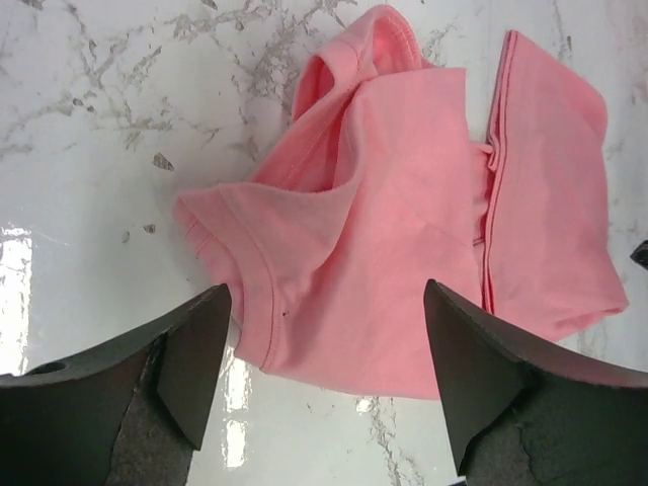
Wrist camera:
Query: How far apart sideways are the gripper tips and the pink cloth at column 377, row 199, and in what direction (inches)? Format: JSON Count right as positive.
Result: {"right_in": 1.1}
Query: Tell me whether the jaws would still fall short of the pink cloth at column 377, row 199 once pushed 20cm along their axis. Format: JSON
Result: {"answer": false}
